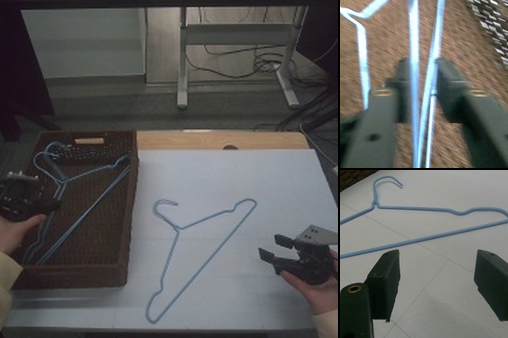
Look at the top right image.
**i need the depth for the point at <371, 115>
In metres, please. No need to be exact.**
0.06 m.

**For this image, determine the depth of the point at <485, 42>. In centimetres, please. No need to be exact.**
24 cm.

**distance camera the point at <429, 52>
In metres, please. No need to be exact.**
0.21 m.

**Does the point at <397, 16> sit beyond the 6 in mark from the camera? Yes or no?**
Yes.

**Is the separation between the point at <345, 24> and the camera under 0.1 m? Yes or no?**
No.

